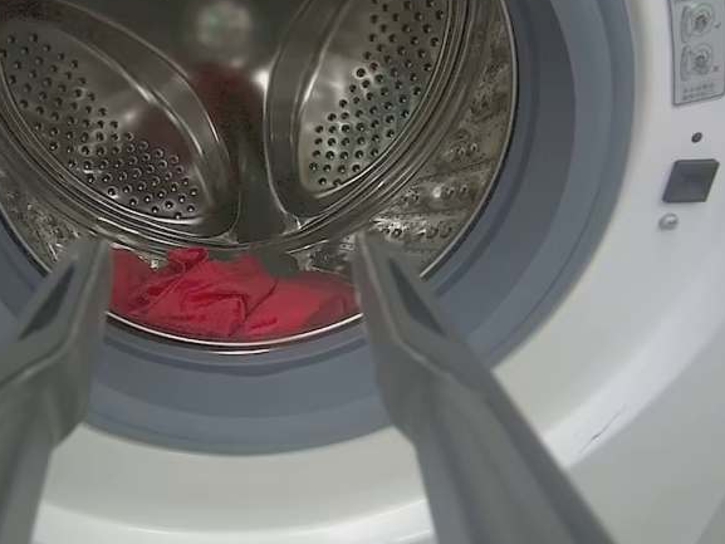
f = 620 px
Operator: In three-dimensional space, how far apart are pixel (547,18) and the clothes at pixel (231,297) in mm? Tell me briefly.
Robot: Roughly 285 millimetres in a straight line.
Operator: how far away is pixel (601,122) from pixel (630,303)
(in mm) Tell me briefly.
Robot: Around 115 millimetres.
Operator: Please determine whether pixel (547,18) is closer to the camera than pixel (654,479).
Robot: Yes
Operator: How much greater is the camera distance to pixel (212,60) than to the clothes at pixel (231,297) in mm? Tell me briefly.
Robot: 141 millimetres, approximately.
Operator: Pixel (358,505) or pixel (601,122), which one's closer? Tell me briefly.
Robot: Pixel (601,122) is closer to the camera.
